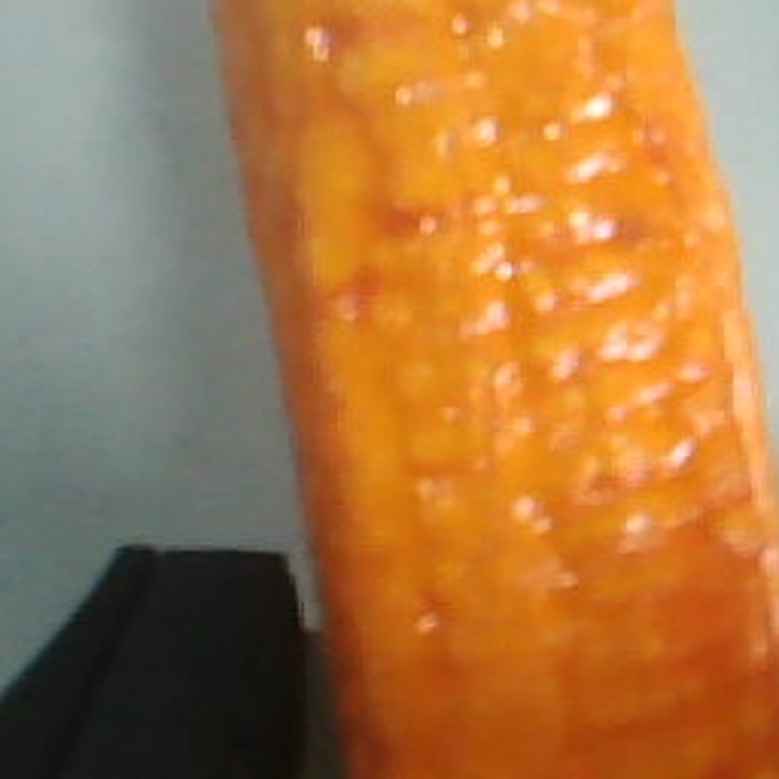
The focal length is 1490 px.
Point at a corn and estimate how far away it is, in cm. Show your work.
Location: (488, 202)
Endpoints: (297, 424), (754, 348)
Size in pixels = sqrt((754 - 297)^2 + (424 - 348)^2) = 463 px
Actual size: about 3.4 cm
Distance from the camera = focal length * actual size / size in pixels = 1490 * 3.4 / 463 = 10.9 cm
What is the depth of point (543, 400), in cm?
10.4
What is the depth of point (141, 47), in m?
0.140
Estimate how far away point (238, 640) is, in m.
0.100
